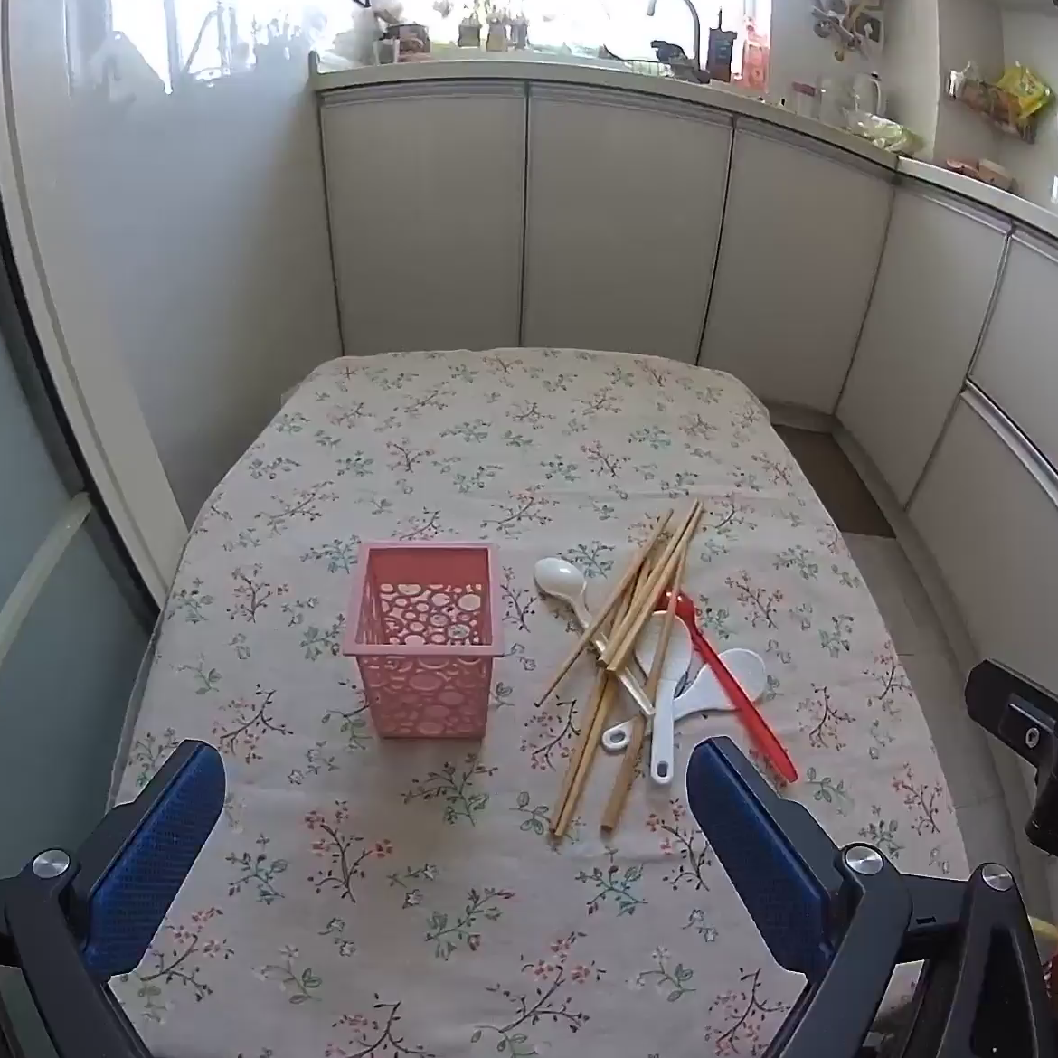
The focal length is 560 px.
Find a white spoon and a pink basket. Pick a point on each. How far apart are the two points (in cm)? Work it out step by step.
White spoon: pixel (703, 696), depth ≈ 35.0 cm
Pink basket: pixel (432, 675), depth ≈ 28.0 cm
Offset in the image plane ≈ 18.3 cm
Depth offset = 35.0 − 28.0 = 7.0 cm
Total distance = √(offset in the image plane² + depth offset²) = √(18.3² + 7.0²) = 19.6 cm
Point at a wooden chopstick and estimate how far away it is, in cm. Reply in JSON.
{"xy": [637, 562], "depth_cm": 42.2}
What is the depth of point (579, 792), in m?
0.31
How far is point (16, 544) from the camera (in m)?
0.26
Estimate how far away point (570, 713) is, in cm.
34.8
